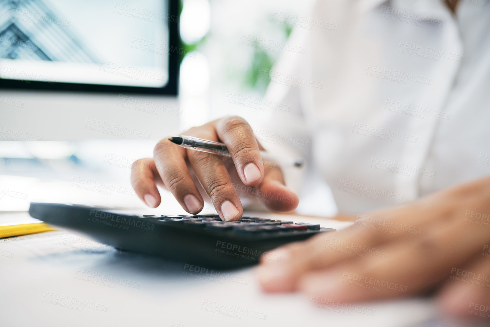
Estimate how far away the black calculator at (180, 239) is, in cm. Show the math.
Edge pixels: (28, 208), (333, 229)
Real size ~ 20.1 cm
Size in the image = sqrt((333 - 28)**2 + (229 - 208)**2) = 306 px
Focal length ~ 320 px
Distance from the camera = focal length * real size / size in the image = 320 * 20.1 / 306 = 21.0 cm
